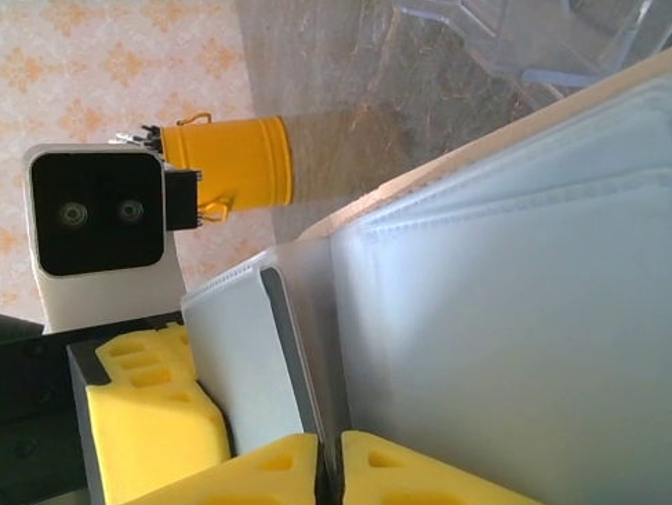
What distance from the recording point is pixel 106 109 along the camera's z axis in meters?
0.70

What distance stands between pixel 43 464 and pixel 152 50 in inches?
26.11

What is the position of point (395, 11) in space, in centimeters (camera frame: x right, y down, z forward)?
(2.8, -11.3, 25.3)

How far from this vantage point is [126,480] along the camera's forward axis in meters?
0.12

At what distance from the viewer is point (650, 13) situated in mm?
124

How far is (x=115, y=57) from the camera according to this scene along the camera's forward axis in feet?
2.31

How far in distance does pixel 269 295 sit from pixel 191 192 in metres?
0.11

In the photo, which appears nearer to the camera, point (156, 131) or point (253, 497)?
point (253, 497)

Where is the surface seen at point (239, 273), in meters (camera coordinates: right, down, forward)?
(-0.019, 0.004, 0.108)

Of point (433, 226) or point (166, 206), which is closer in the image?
point (433, 226)

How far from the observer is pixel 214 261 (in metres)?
0.70

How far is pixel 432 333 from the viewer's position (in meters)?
0.08

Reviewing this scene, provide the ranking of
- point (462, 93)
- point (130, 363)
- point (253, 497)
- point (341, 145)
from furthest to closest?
point (341, 145) > point (462, 93) > point (130, 363) > point (253, 497)

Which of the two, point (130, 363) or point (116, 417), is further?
point (130, 363)

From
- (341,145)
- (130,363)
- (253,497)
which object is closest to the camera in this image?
(253,497)

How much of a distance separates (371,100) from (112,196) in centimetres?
16.3

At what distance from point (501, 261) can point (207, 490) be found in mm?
48

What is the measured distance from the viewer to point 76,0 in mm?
697

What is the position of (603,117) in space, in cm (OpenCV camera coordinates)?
(2.7, -1.4, 5.5)

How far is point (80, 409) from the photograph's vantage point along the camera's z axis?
14.2 centimetres

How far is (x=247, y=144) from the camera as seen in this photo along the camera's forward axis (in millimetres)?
511

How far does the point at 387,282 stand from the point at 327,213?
342mm

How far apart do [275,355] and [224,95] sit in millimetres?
694
